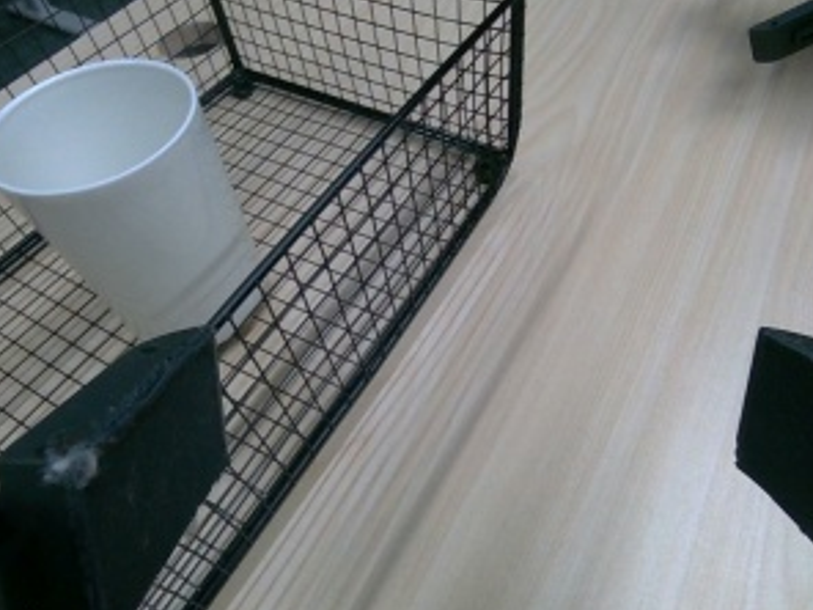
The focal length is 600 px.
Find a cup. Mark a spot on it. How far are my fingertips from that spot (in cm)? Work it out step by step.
Where the fingertips would meet: pixel (479, 353), depth ≈ 11.4 cm
Cup: pixel (100, 149), depth ≈ 23.9 cm
Ahead = object depth − fingertip depth = 23.9 − 11.4 = 12.5 cm
Right of the fingertips ≈ -14.2 cm
Down from the fingertips ≈ -7.4 cm
Distance = √(ahead² + right² + down²) = √(12.5² + (-14.2)² + (-7.4)²) = 20.3 cm
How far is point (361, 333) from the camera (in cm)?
27.2
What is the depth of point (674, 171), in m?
0.328
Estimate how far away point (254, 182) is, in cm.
33.6
